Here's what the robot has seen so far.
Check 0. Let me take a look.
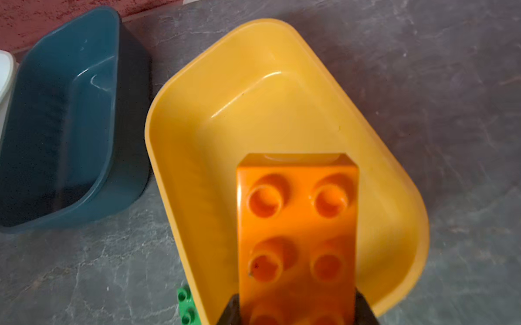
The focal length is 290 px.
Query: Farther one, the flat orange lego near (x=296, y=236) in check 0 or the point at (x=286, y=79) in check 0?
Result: point at (x=286, y=79) in check 0
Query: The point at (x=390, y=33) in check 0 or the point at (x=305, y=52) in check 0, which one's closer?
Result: point at (x=305, y=52) in check 0
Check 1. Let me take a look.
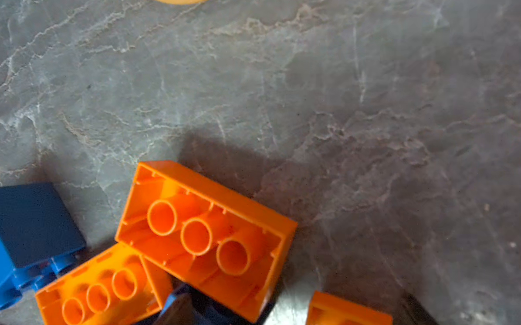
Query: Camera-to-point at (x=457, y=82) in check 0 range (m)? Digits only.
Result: 0.24
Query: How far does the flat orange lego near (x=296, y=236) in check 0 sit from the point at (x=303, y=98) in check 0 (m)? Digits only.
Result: 0.23
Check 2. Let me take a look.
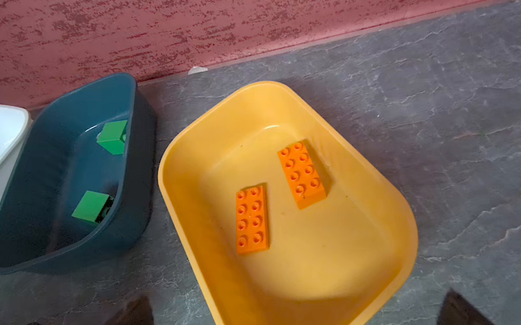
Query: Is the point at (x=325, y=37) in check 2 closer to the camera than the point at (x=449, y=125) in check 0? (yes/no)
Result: No
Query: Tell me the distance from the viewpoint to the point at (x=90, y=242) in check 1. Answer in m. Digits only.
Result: 0.16
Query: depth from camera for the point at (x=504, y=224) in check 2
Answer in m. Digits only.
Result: 0.24
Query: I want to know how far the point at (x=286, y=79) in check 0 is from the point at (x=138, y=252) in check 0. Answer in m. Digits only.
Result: 0.23
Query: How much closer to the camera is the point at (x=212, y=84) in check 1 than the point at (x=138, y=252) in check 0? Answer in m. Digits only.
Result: 0.19
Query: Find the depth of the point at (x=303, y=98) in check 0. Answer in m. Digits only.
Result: 0.29
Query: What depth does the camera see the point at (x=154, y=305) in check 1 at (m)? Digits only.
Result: 0.13
